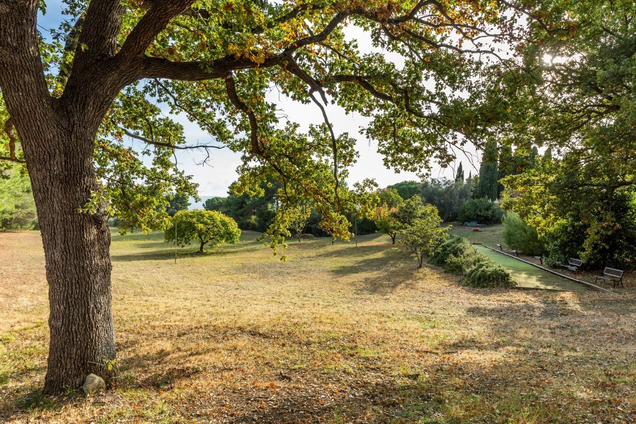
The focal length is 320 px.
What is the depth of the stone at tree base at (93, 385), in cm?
421.9
